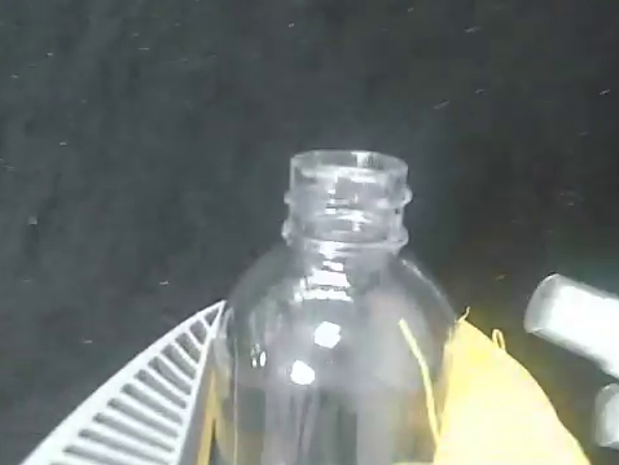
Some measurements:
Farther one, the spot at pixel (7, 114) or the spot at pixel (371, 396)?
spot at pixel (7, 114)
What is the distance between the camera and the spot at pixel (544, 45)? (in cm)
17.1
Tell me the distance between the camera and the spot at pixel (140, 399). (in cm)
10.0
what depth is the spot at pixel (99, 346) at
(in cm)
18.7
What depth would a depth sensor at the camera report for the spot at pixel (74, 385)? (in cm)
18.8
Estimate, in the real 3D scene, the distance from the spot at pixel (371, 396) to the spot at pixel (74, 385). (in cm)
12.6
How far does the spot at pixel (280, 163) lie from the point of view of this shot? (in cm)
17.9
